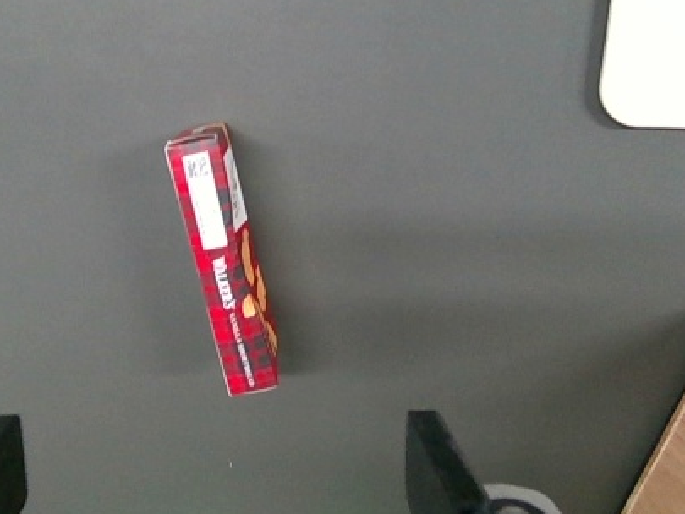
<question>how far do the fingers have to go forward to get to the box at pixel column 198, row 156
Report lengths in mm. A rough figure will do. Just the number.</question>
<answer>343</answer>
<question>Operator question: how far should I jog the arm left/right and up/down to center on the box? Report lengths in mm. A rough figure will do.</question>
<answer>left: 31, up: 34</answer>
